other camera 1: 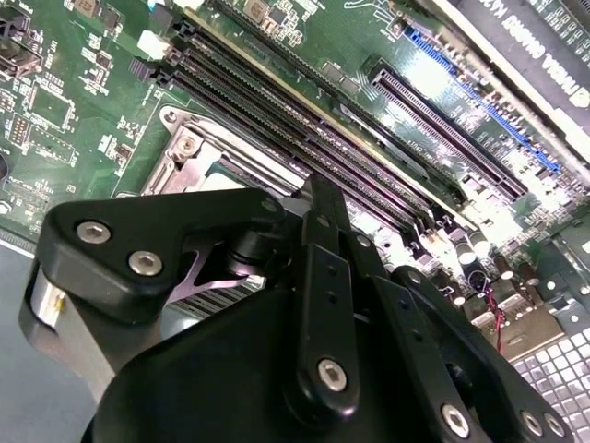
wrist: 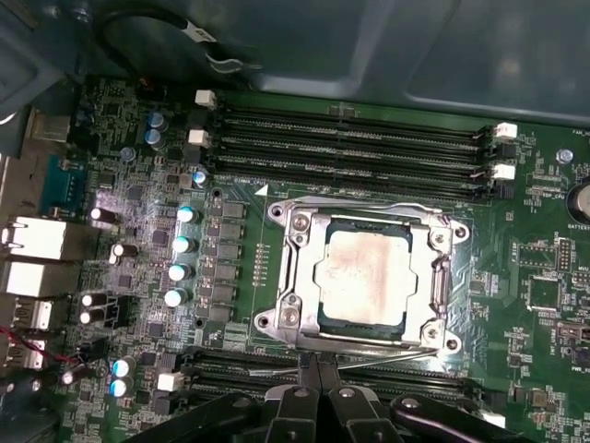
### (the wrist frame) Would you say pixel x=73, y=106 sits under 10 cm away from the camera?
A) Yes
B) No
B

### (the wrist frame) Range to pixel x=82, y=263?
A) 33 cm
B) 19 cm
B

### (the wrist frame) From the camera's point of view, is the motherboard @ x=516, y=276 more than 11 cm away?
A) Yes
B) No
A

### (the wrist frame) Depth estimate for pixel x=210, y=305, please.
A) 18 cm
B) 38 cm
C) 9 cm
A

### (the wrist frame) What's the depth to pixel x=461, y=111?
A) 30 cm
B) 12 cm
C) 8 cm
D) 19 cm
D

